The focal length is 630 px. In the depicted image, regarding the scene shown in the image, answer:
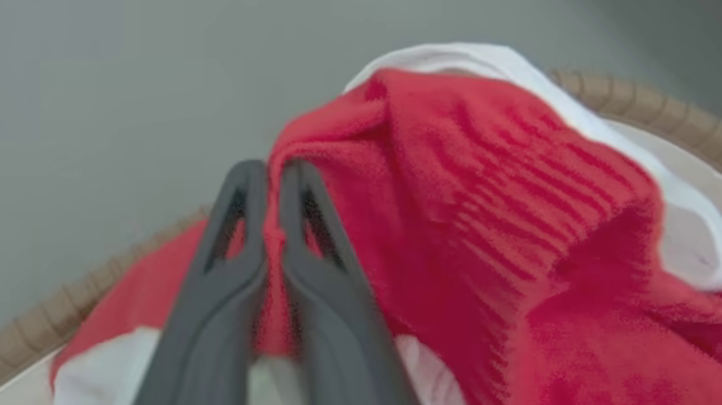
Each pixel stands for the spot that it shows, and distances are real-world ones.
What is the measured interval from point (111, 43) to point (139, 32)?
20mm

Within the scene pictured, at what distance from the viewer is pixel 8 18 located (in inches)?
15.01

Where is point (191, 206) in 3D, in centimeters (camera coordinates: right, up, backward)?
(-9.8, -0.3, -36.0)

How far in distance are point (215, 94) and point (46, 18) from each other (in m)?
0.131

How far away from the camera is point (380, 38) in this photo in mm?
410

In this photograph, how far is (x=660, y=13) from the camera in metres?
0.431

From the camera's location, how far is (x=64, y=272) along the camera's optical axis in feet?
1.114

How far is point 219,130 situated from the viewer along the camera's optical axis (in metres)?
0.378

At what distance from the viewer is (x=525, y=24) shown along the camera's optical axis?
16.66 inches

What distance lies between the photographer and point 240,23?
0.404 metres

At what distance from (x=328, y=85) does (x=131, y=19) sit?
0.466ft

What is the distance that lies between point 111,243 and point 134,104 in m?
0.089

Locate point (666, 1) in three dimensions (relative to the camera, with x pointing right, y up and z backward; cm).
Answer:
(20.8, 13.7, -43.2)

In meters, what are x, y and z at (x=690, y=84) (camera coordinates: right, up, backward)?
(0.213, 0.078, -0.423)

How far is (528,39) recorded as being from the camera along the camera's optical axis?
0.419 metres

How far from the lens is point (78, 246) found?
345 millimetres
